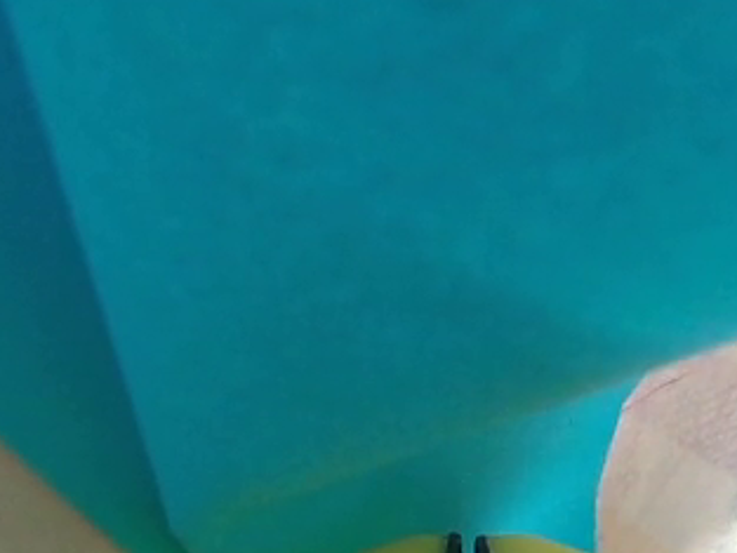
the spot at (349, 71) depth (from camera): 6.5 cm.
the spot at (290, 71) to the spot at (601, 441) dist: 6.8 cm.
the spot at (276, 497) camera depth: 7.8 cm.
